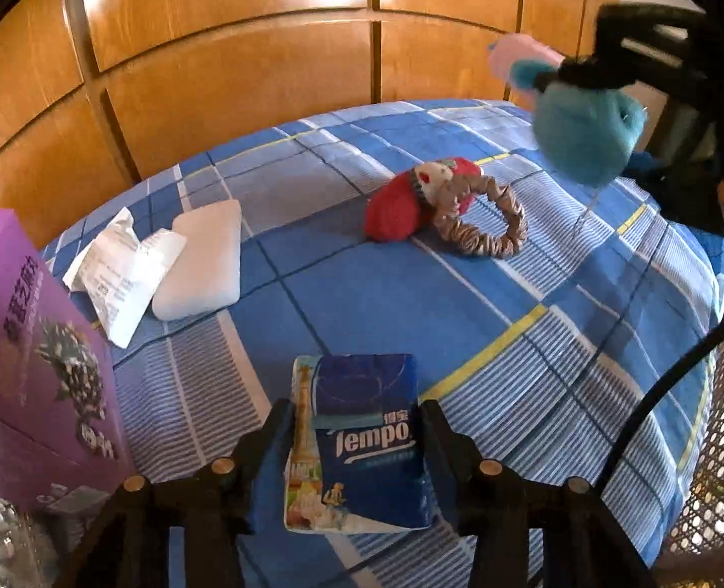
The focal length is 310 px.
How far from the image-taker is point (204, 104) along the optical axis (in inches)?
11.73

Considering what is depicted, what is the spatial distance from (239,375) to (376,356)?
72mm

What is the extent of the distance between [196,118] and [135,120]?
0.081 metres

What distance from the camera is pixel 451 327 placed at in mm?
160

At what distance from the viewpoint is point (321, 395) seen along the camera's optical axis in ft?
0.366

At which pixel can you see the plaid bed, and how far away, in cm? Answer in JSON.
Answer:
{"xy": [533, 296], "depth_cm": 17.4}

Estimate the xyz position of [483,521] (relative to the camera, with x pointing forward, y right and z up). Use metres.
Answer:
(0.055, 0.030, -0.054)

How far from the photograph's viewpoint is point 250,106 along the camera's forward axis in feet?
1.107

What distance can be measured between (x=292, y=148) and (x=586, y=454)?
0.353 metres

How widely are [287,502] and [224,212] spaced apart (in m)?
0.192

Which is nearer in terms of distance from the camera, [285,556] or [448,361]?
[285,556]

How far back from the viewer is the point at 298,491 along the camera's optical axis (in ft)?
0.291

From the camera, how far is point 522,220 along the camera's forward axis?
190mm

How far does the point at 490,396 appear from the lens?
0.134 meters

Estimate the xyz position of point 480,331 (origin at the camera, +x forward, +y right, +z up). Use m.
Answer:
(0.158, 0.064, -0.019)

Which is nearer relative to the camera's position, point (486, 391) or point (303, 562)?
point (303, 562)

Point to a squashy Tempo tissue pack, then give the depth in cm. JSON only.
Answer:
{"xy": [357, 442], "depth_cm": 9.9}

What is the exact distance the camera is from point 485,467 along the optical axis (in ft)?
0.227

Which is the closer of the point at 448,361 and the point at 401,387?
the point at 401,387
